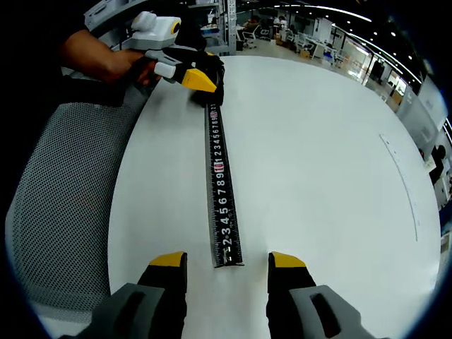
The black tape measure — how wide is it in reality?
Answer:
About 2.6 centimeters.
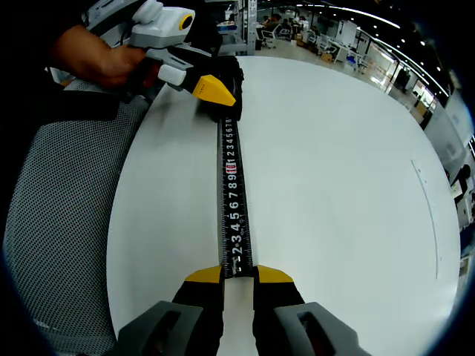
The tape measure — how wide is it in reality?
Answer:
About 2.1 centimeters.
